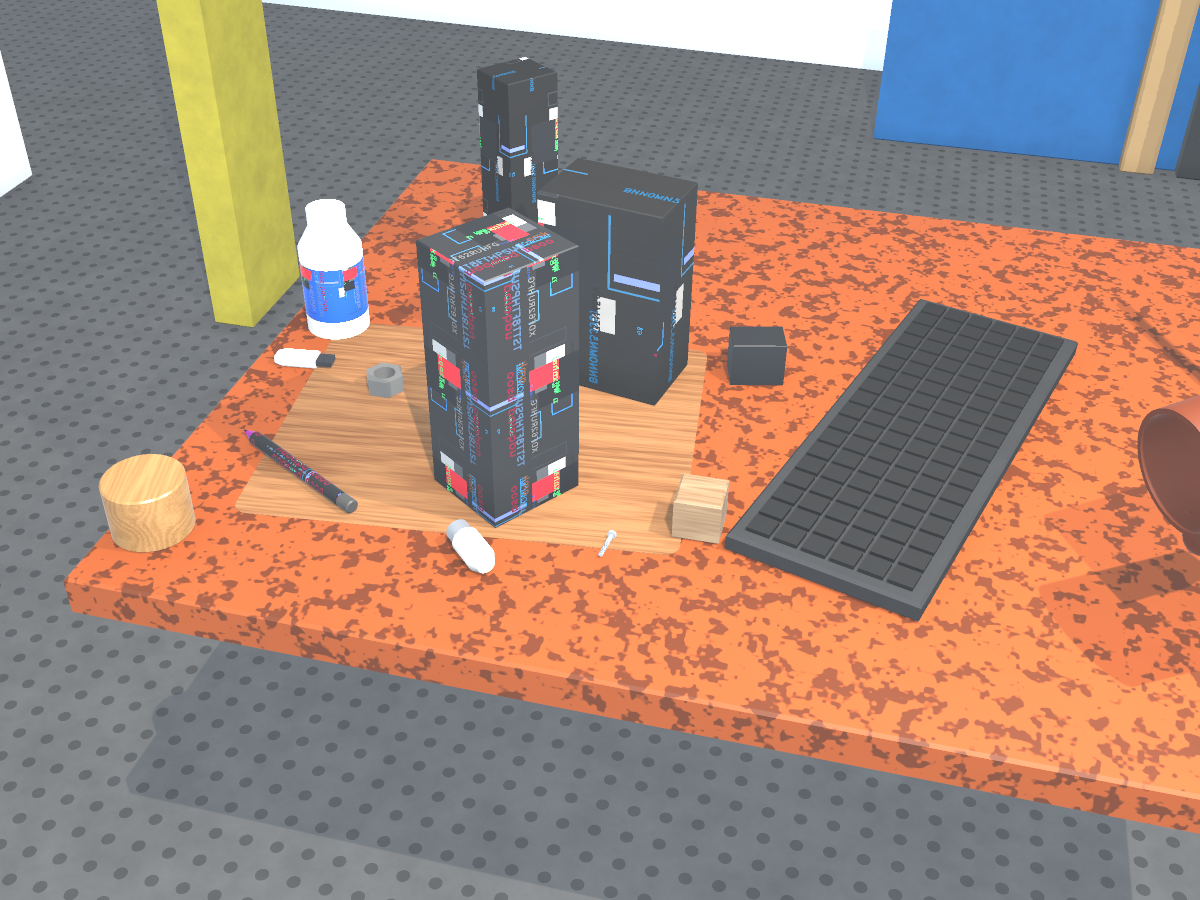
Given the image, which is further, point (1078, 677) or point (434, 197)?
point (434, 197)

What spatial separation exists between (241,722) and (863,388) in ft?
3.310

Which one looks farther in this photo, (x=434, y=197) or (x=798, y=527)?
(x=434, y=197)

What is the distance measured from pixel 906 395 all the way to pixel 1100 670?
0.884 feet

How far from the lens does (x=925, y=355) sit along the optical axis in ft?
3.329

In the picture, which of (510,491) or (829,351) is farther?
(829,351)

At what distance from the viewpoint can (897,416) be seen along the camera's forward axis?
3.125ft

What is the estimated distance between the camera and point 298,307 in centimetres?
248.8

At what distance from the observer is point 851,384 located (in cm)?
98.6

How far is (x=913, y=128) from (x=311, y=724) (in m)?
2.135

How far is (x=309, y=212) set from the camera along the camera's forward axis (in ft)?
3.309

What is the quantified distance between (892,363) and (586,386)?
0.232m

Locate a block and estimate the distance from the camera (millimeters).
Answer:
[756, 355], 993 millimeters

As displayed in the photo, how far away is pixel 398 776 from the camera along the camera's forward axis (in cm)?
158.8

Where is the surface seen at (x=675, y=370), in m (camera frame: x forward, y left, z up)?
(1.007, -0.057, 0.060)

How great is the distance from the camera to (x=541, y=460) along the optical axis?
2.841 ft

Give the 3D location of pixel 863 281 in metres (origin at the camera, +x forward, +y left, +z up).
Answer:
(1.144, -0.227, 0.145)

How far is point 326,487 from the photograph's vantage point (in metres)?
0.885
